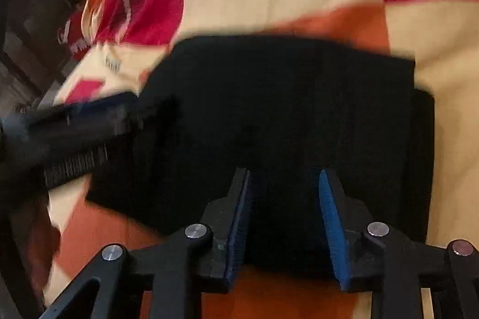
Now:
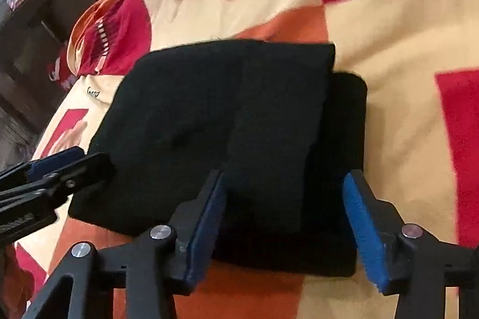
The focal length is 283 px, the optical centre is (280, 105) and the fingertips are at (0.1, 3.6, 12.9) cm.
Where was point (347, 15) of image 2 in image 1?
[408, 20]
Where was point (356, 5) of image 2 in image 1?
[418, 11]
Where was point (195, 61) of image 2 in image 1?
[256, 53]
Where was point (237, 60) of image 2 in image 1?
[306, 58]
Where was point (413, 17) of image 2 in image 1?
[471, 33]
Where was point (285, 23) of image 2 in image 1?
[345, 18]
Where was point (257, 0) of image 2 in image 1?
out of view
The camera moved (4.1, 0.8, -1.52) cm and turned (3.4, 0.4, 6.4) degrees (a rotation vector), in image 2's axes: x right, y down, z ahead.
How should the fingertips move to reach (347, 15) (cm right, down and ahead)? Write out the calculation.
Same point in image 1: (408, 20)
Lens distortion: too large to triangulate
Estimated depth ≈ 23.5 cm
Right of the camera ≈ 5.9 cm
Down from the camera ≈ -8.0 cm
From the fingertips = (right, down, depth) - fingertips = (5.9, -8.0, 23.5) - (0.1, 3.6, 12.9) = (5.8, -11.6, 10.6) cm
Is that point where the fingertips would close? no
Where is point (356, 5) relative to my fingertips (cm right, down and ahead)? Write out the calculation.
Same point in image 1: (418, 11)
Lens distortion: too large to triangulate
Estimated depth ≈ 23.4 cm
Right of the camera ≈ 6.8 cm
Down from the camera ≈ -8.9 cm
From the fingertips = (right, down, depth) - fingertips = (6.8, -8.9, 23.4) - (0.1, 3.6, 12.9) = (6.7, -12.5, 10.5) cm
Is that point where the fingertips would close? no
